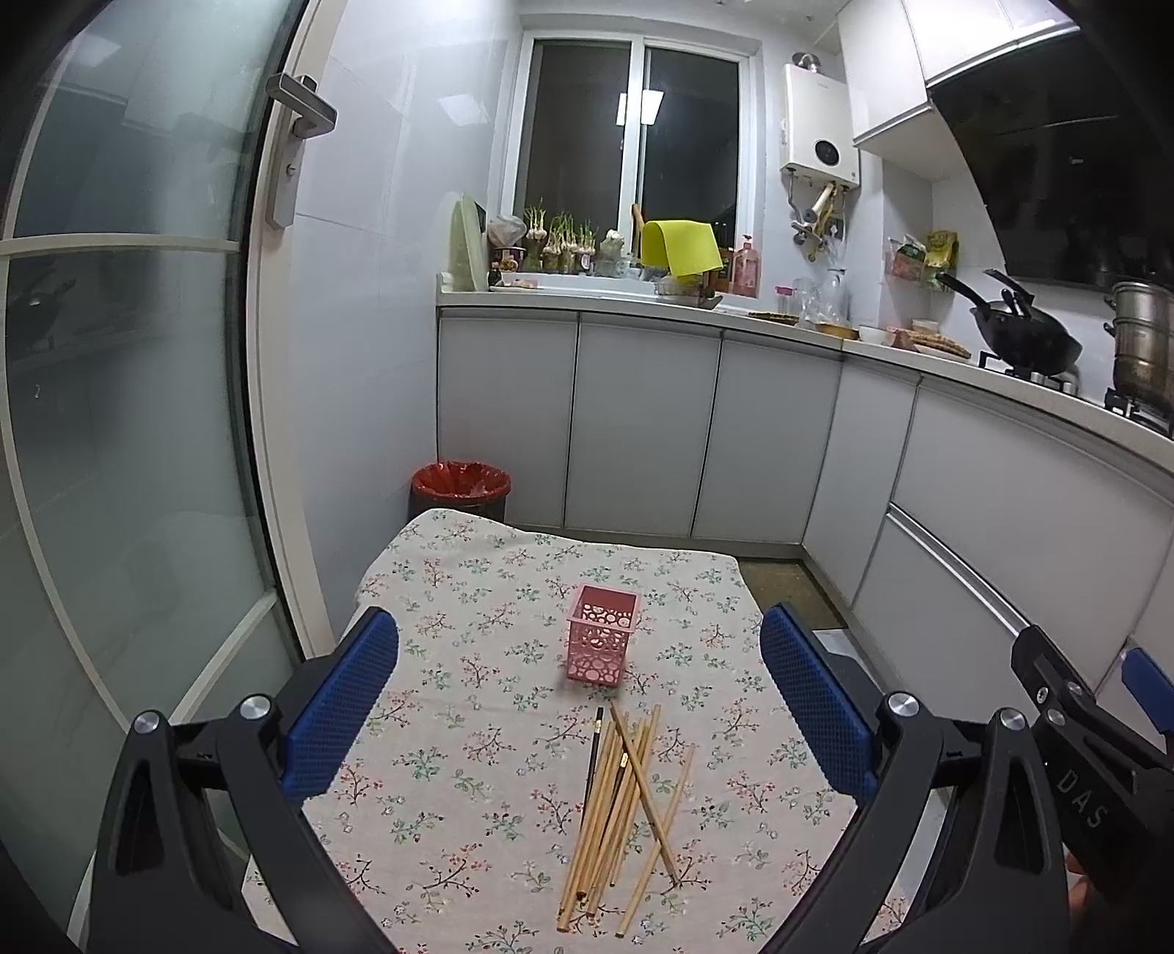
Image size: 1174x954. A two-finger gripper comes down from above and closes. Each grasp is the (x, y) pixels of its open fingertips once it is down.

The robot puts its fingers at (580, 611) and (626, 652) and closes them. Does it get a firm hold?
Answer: No

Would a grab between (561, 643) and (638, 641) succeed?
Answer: Yes

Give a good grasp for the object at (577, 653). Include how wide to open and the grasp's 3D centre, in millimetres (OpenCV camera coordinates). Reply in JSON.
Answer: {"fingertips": [[564, 630], [639, 628]], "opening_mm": 90, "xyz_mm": [26, 168, 510]}

